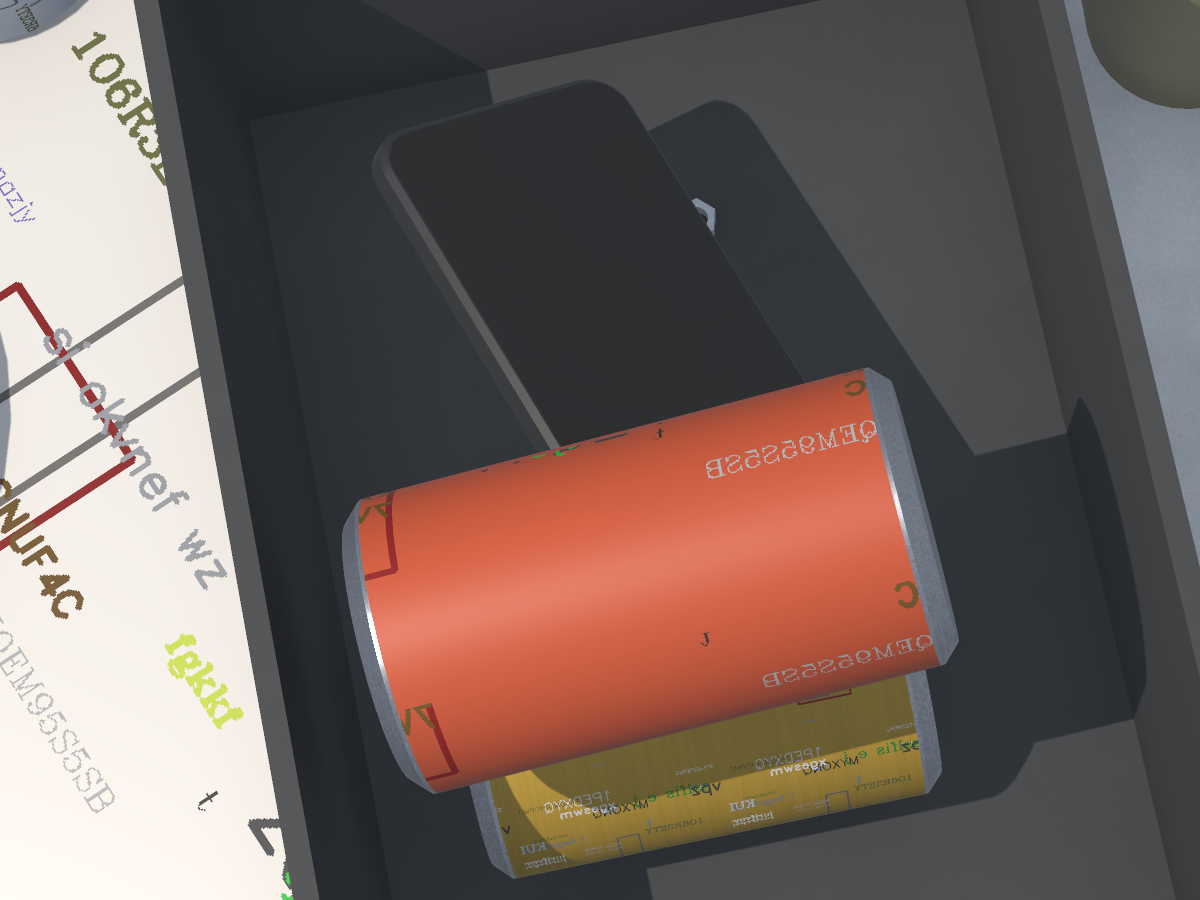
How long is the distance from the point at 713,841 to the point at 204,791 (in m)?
0.129

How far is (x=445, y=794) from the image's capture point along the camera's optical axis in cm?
105.7

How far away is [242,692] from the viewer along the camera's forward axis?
1.070 metres

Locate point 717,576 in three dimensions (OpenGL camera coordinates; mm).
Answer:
(24, -26, -880)

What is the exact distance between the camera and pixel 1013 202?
3.554ft

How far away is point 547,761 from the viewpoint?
0.907 m

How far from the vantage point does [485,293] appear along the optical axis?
97.4cm

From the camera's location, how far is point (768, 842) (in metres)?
1.048

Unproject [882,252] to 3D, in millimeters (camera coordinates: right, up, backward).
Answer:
(72, 51, -1084)

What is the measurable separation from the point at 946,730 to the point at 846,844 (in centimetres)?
3.8

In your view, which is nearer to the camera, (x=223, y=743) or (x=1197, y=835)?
(x=1197, y=835)

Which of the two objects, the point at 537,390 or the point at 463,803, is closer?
the point at 537,390

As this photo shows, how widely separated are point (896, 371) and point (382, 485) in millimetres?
134

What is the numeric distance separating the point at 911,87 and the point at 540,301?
0.161 meters

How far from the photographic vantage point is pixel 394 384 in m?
1.084

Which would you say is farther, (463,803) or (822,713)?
(463,803)

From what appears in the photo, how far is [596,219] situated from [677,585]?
14.5 cm

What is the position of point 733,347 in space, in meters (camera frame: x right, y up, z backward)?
(0.031, 0.024, -0.995)

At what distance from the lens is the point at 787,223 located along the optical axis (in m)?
1.088

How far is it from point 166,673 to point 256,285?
0.358 feet

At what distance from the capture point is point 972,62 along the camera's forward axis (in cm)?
109.5
